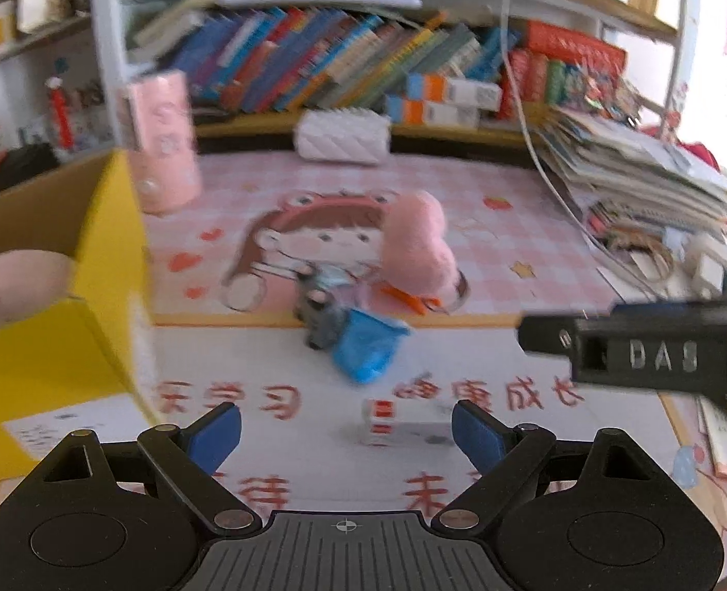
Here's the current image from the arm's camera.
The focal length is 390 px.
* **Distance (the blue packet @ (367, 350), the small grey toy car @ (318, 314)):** 38 mm
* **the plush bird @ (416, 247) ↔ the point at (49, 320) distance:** 221 mm
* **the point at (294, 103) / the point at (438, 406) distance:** 560 mm
